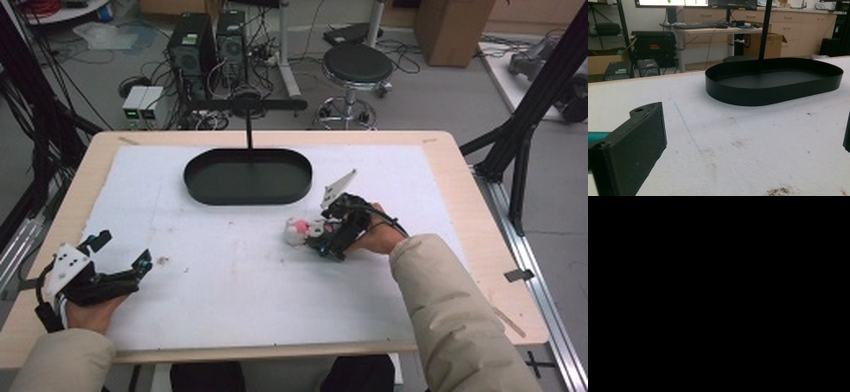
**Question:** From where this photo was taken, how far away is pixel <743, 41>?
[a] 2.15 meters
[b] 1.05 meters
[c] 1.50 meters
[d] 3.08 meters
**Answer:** [a]

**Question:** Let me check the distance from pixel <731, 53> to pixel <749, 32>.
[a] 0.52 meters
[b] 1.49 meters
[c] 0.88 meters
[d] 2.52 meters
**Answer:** [a]

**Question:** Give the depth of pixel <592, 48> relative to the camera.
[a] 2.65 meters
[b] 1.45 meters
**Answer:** [a]

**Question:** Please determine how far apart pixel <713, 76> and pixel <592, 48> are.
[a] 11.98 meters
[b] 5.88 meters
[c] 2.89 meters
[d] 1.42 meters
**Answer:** [c]

